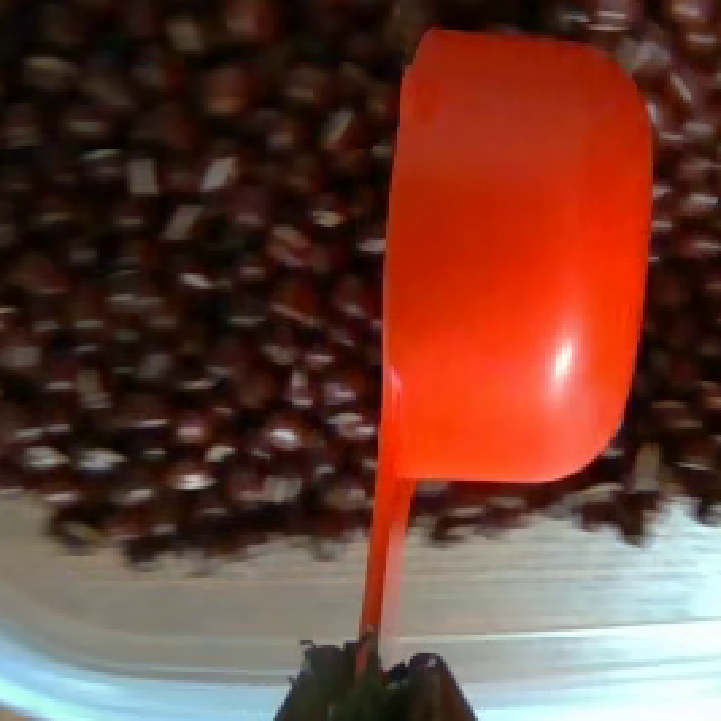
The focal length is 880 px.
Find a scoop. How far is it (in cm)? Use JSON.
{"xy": [522, 149], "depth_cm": 9.6}
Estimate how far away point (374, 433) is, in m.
0.13
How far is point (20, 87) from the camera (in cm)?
11.0
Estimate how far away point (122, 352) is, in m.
0.12
